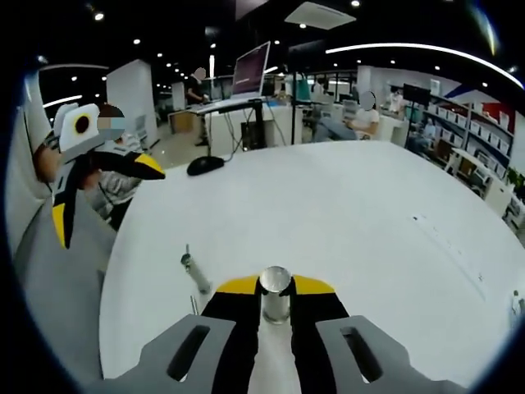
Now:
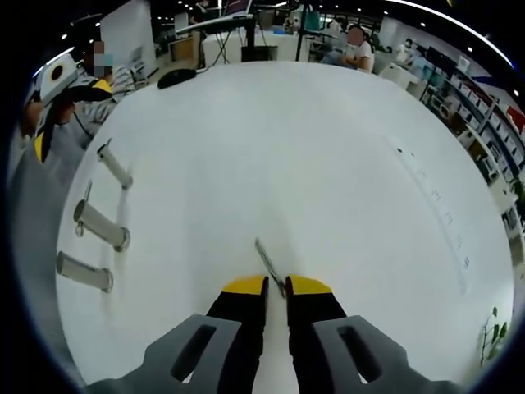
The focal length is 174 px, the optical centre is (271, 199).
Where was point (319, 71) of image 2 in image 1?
[328, 150]
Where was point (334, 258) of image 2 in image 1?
[396, 314]
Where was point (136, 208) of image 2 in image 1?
hidden
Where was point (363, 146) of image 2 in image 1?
[391, 226]
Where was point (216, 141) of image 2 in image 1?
[285, 246]
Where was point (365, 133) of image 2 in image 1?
[389, 213]
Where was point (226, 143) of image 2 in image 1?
[296, 247]
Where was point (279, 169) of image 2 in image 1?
[345, 264]
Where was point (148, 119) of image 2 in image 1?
[194, 214]
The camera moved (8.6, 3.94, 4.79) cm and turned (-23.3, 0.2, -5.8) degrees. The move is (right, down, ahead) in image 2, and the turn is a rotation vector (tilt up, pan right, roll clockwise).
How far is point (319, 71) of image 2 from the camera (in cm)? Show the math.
In image 1: (328, 150)
Lens distortion: too large to triangulate
Depth: about 41.6 cm
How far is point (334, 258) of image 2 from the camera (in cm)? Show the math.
In image 1: (396, 314)
Lens distortion: too large to triangulate
Depth: about 13.2 cm
